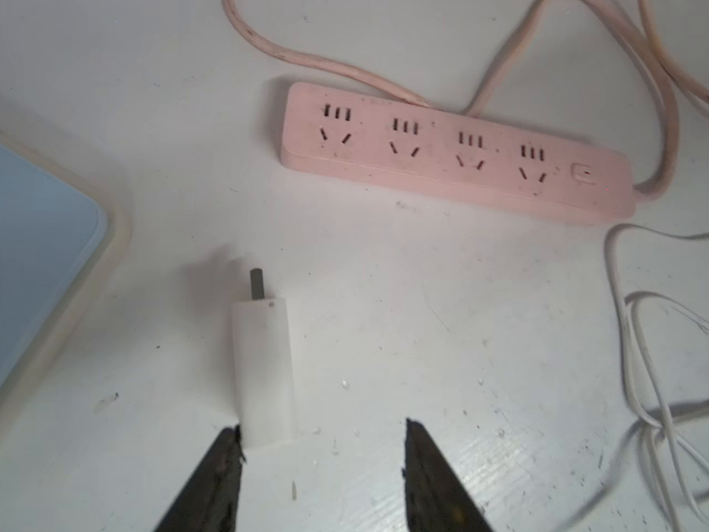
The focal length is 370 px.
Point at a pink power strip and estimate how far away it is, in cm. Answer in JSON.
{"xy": [353, 136], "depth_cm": 21.5}
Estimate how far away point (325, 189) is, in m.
0.235
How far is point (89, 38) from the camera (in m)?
0.231
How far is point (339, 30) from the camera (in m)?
0.262
